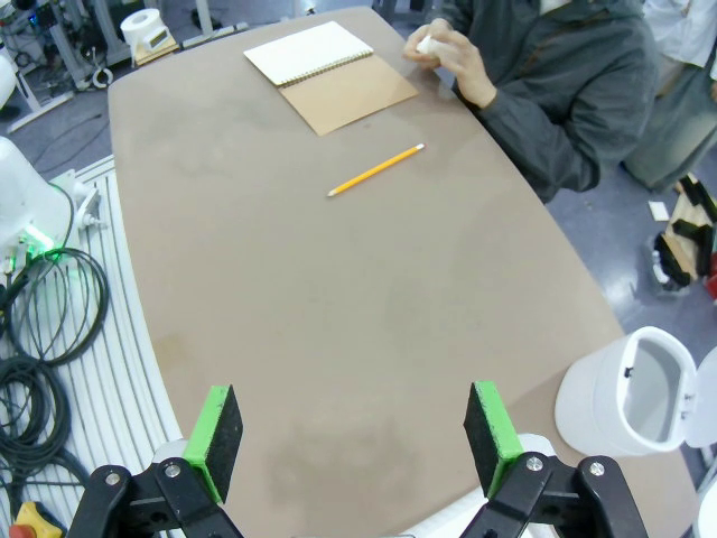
Q: Need depth of the spot at (x=225, y=248) from the camera. (in metres) Answer in JSON.
A: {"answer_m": 0.522}
Q: Looking at this photo, what's the depth of the spot at (x=169, y=346), in metres? Answer in JSON.
A: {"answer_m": 0.465}
Q: Please tell me whether the spot at (x=642, y=314) or the spot at (x=259, y=274) is farther from the camera. Answer in JSON.
A: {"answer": "spot at (x=642, y=314)"}
Q: Tell me which of the spot at (x=570, y=353) and the spot at (x=130, y=136) is more distant from the lens. Answer in JSON.
A: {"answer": "spot at (x=130, y=136)"}
Q: Give me the range from the camera to the spot at (x=231, y=228). (in metres) Answer in JSON.
A: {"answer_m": 0.535}
